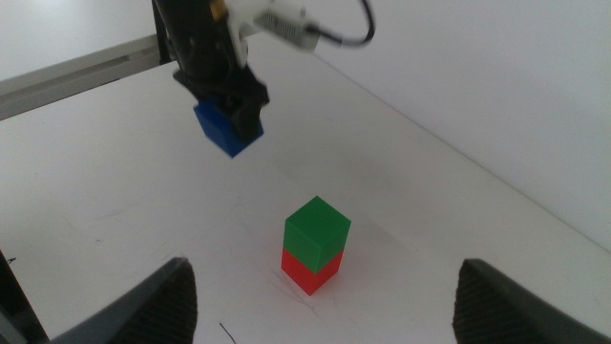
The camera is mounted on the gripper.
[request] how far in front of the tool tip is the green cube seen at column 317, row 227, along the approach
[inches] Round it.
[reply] 11 inches in the pointing direction.
